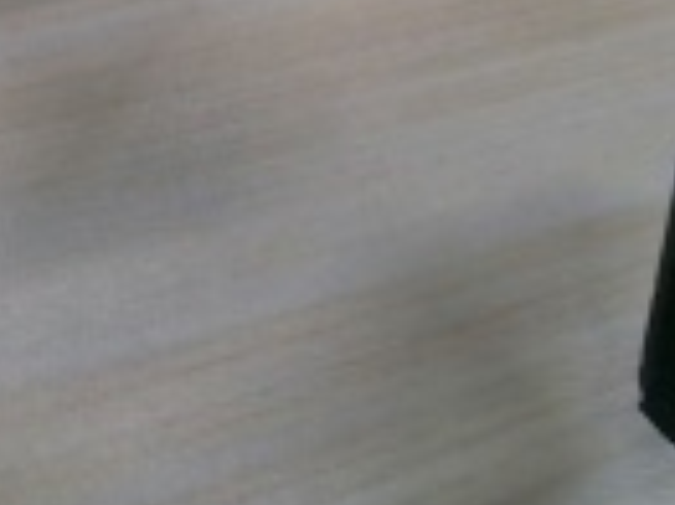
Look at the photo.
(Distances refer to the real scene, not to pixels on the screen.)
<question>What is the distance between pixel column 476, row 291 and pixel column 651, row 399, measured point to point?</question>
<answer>About 19 mm.</answer>
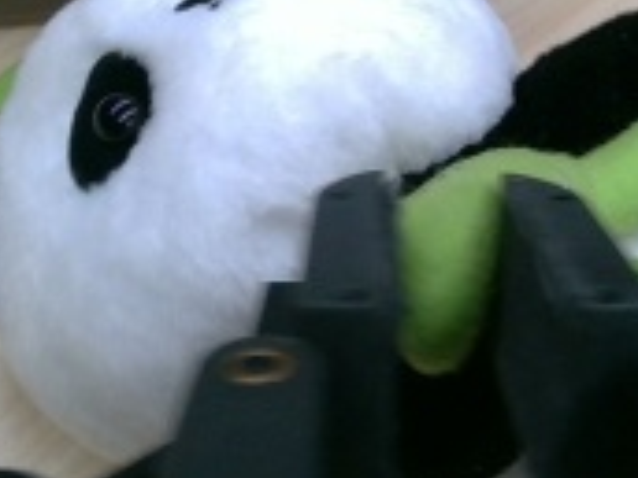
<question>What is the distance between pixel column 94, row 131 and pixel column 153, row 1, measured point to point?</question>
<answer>About 27 mm.</answer>
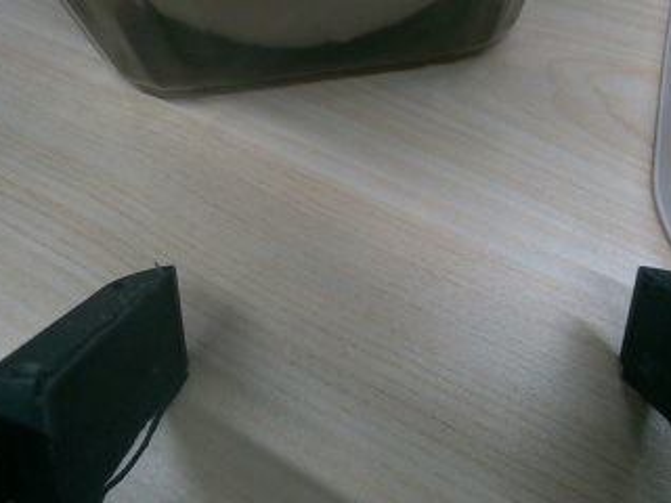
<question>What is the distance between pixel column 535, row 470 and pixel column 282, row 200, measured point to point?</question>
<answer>About 82 mm.</answer>
